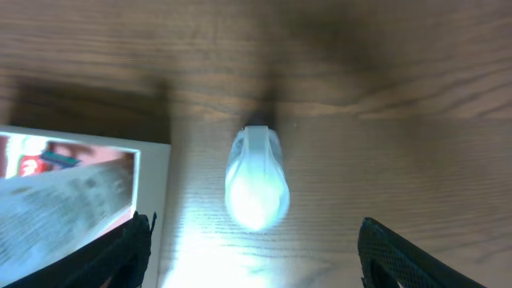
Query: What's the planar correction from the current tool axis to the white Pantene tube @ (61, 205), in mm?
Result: The gripper should go 122 millimetres to the left and 32 millimetres down.
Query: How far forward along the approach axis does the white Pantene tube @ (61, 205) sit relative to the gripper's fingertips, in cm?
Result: Something like 5.9 centimetres.
